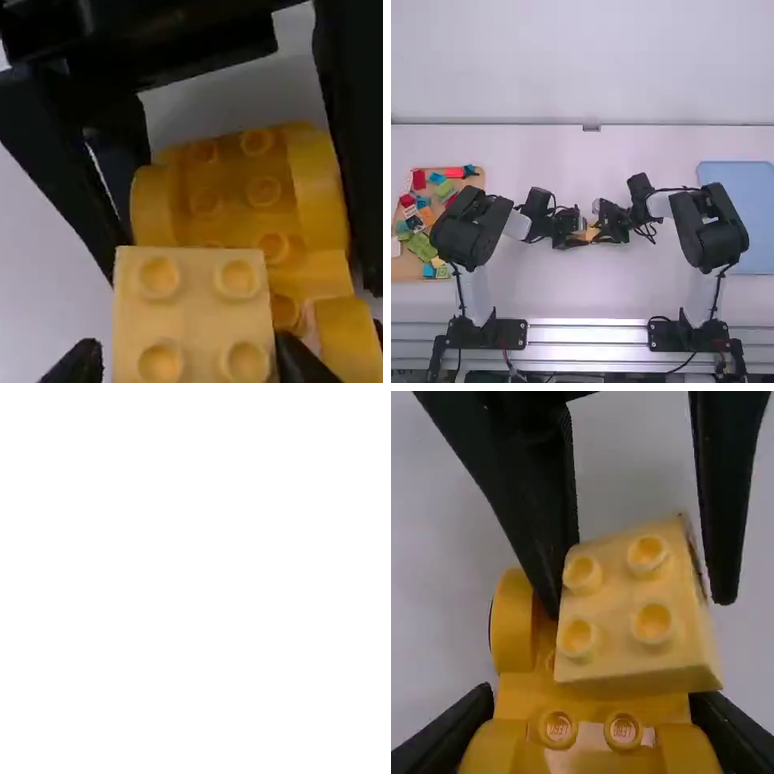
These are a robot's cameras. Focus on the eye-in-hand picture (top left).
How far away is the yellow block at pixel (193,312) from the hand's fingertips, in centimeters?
~1.6 cm
